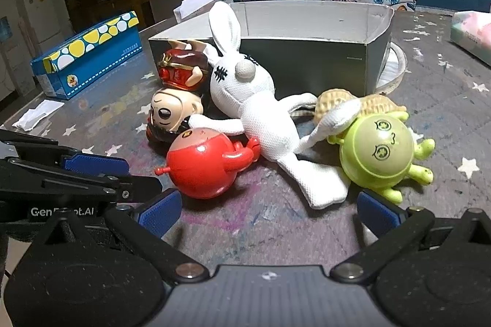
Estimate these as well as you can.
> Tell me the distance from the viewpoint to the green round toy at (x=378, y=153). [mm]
158 mm.
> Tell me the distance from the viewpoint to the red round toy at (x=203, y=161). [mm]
174 mm.
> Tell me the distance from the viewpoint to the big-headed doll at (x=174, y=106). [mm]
222 mm.
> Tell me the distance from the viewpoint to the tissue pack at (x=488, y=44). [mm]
266 mm.
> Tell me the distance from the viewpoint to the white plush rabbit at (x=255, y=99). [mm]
218 mm.
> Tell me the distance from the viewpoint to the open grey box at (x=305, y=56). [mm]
226 mm.
